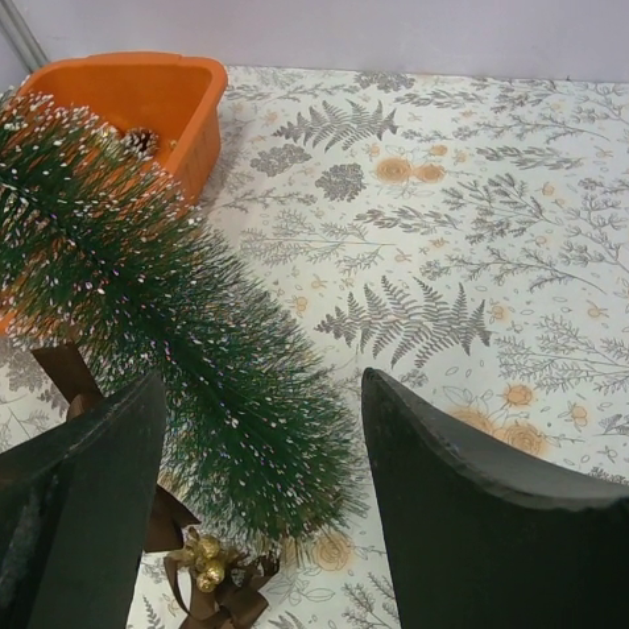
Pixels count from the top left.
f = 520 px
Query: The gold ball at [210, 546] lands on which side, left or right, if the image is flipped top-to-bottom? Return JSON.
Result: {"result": "left"}
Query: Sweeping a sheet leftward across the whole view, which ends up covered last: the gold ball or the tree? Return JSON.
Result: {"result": "the tree"}
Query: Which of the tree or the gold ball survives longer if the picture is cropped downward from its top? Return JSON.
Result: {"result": "the gold ball"}
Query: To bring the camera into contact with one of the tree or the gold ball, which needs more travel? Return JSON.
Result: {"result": "the gold ball"}
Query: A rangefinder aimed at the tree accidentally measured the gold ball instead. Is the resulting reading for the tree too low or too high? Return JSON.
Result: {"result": "too high"}
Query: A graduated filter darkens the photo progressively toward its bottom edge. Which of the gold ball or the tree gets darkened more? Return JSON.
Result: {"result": "the gold ball"}
